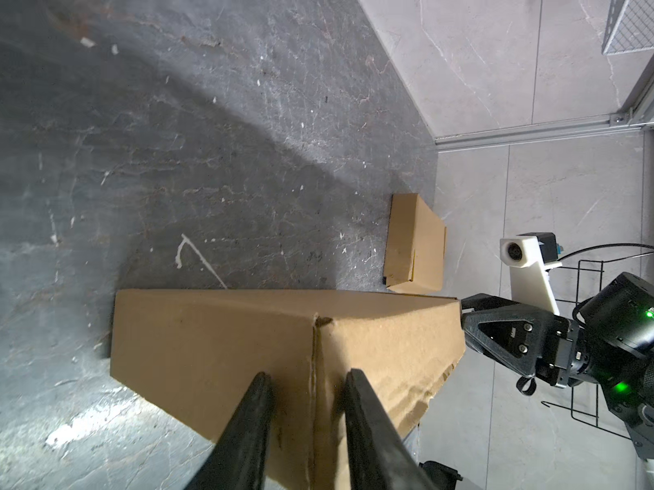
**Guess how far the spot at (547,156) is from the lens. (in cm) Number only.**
76.4

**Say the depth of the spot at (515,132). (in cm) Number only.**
78.3

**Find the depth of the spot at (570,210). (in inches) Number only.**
29.0

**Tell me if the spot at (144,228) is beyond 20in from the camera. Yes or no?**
no

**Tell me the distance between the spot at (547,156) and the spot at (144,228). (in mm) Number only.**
944

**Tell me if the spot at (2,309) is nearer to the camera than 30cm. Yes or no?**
yes

